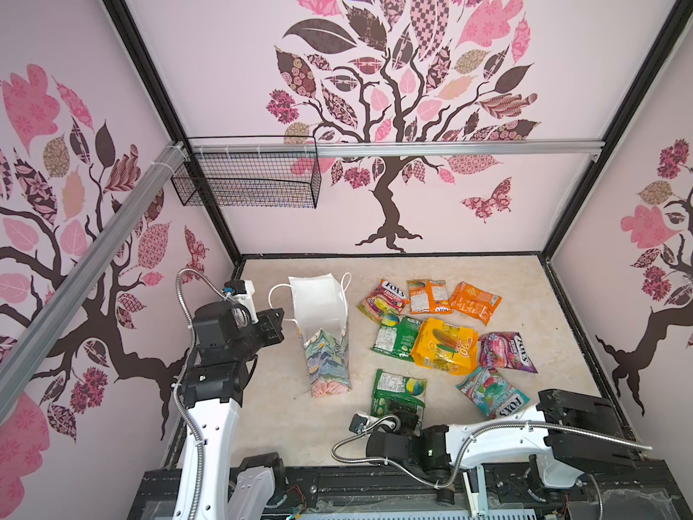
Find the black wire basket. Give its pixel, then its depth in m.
(277, 177), 0.810 m
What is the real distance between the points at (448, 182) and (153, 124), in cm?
83.5
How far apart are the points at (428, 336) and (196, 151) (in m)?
0.840
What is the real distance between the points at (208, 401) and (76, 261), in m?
0.398
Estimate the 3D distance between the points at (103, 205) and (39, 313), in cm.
25.0
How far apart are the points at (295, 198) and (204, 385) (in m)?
0.544
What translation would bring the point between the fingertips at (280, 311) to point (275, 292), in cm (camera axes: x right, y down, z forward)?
-0.1, -4.3, -3.7
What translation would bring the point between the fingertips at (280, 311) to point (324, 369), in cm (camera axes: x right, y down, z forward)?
8.7, 15.3, 7.9
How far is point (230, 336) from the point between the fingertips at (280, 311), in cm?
19.8
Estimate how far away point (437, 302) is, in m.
1.055
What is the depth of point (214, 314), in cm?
52.8
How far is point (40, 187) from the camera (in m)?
0.542
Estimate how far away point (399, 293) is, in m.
1.073
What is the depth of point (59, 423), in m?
0.576
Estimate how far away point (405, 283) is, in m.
1.152
